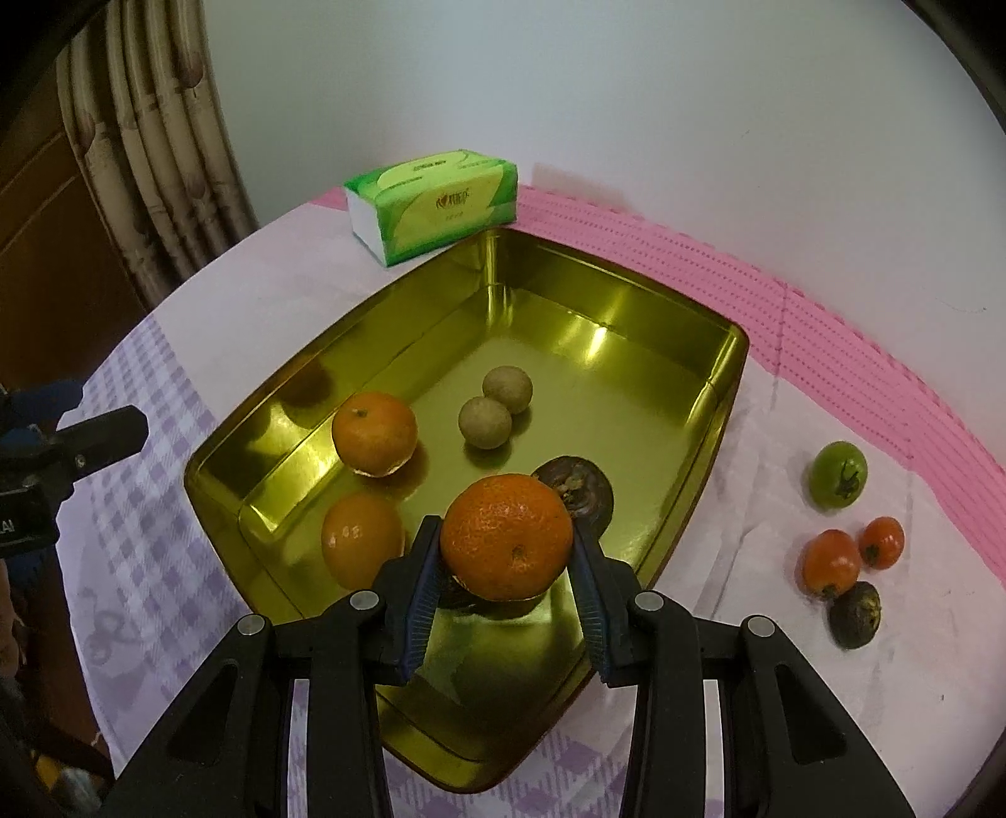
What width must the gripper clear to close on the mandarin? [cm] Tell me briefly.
3.7 cm wide.
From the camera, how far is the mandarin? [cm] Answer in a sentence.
It's roughly 10.0 cm from the lens.
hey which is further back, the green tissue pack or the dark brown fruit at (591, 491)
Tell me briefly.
Looks like the green tissue pack.
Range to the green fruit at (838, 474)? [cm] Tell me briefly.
About 14.7 cm.
